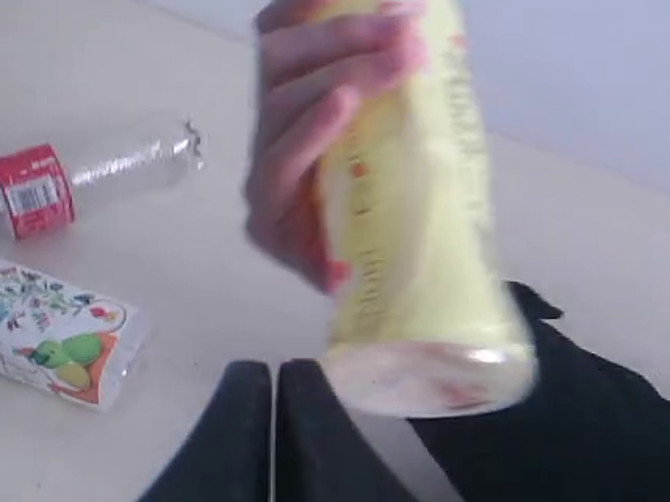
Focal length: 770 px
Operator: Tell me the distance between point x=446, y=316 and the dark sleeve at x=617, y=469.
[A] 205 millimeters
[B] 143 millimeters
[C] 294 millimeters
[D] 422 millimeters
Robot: [A] 205 millimeters
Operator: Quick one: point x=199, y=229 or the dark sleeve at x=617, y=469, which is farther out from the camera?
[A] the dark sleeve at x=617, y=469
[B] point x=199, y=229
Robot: [B] point x=199, y=229
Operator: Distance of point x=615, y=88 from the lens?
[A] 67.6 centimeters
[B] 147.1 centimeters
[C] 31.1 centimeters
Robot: [A] 67.6 centimeters
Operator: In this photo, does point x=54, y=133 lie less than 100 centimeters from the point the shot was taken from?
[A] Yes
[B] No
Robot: [A] Yes
